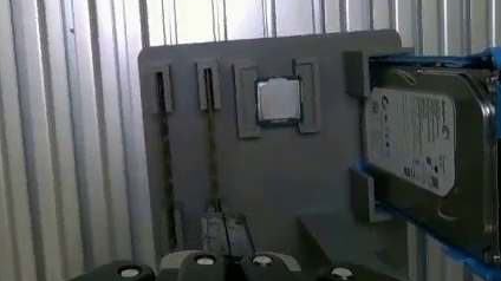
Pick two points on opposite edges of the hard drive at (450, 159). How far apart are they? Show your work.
Actual size ≈ 10.6 cm
Edges: (450, 58), (450, 246)
Apparent size = 246 - 58 = 188 px
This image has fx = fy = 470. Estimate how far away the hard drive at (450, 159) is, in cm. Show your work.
Distance = focal length * actual size / apparent size = 470 * 10.6 / 188 = 26.5 cm
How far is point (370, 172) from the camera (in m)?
0.355
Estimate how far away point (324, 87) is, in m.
0.364
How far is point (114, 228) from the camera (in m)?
0.380
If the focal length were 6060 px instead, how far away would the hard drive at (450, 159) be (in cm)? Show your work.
Distance = focal length * actual size / apparent size = 6060 * 10.6 / 188 = 341.7 cm
